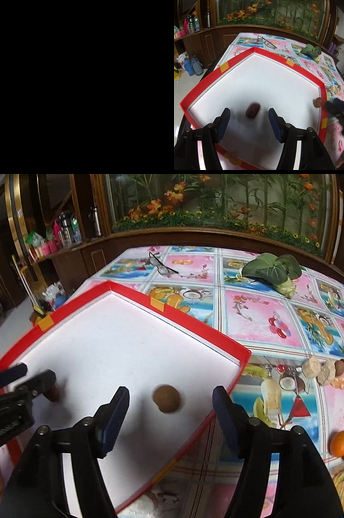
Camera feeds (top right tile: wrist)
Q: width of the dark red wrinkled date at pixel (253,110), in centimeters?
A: 1.9
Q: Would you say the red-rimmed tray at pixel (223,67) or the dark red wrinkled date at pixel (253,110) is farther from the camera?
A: red-rimmed tray
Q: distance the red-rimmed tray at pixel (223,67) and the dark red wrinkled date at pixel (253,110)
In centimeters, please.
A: 10.6
